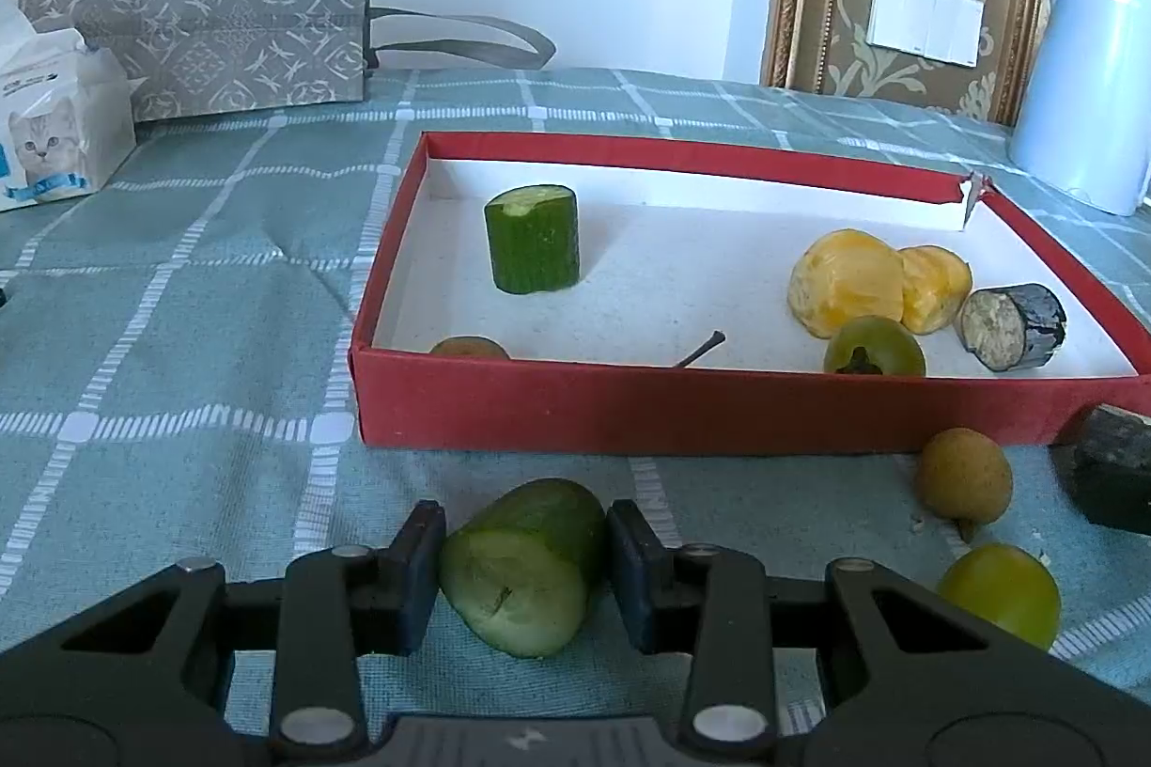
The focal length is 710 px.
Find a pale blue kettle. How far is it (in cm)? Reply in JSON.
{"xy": [1087, 133], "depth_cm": 45.6}
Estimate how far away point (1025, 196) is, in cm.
45.0
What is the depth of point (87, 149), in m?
0.327
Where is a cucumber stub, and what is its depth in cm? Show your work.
Location: (529, 223)
Opposite edges: (489, 244), (577, 233)
Size in pixels = √((577 − 489)² + (244 − 233)²) = 89 px
True size ≈ 3.2 cm
Distance from the camera = focal length × true size / size in pixels = 710 × 3.2 / 89 = 25.5 cm
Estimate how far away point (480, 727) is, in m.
0.060
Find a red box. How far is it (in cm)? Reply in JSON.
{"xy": [419, 400], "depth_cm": 18.2}
